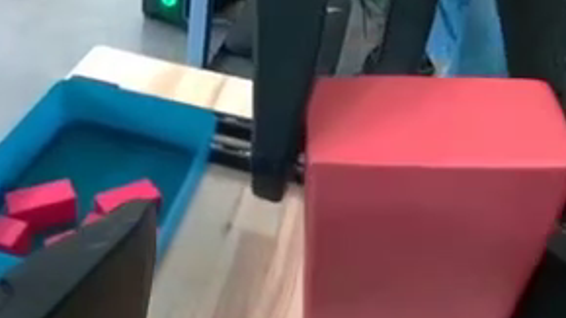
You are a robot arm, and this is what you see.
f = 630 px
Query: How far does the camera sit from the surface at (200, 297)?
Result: 57.8 centimetres.
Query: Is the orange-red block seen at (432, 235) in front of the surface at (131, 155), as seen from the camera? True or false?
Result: True.
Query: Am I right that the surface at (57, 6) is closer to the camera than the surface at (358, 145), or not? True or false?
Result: False.
